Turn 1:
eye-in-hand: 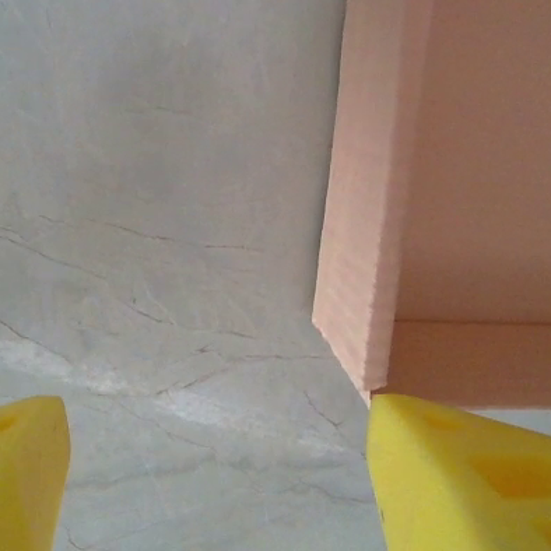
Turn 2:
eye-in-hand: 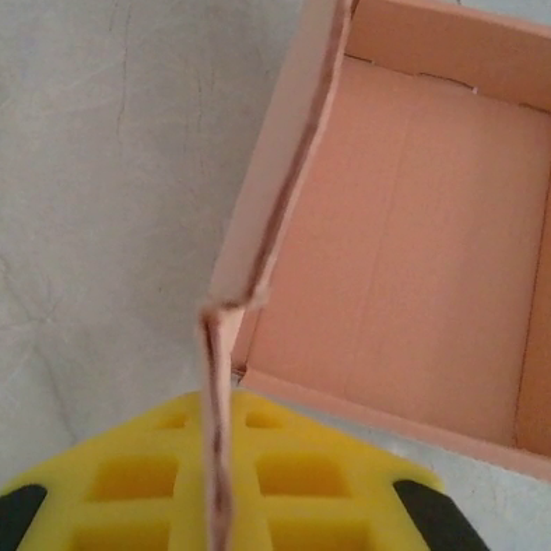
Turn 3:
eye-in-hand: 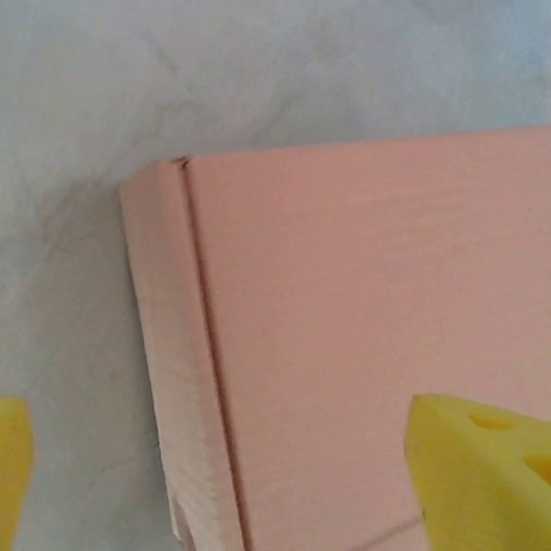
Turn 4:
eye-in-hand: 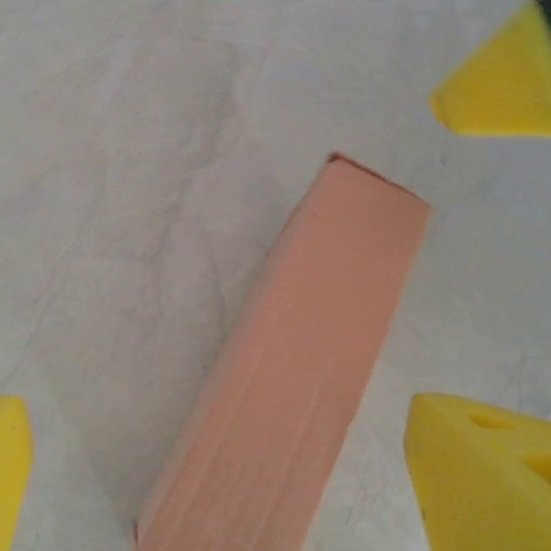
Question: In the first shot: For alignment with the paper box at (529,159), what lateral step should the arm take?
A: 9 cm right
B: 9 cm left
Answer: A

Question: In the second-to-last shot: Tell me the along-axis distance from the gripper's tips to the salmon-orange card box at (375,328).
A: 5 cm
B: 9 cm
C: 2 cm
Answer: A

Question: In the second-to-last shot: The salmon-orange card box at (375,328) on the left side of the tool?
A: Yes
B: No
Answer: B

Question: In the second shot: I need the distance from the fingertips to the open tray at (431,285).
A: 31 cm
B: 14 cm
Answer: B

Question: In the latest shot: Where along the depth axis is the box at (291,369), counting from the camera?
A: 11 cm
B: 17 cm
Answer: B

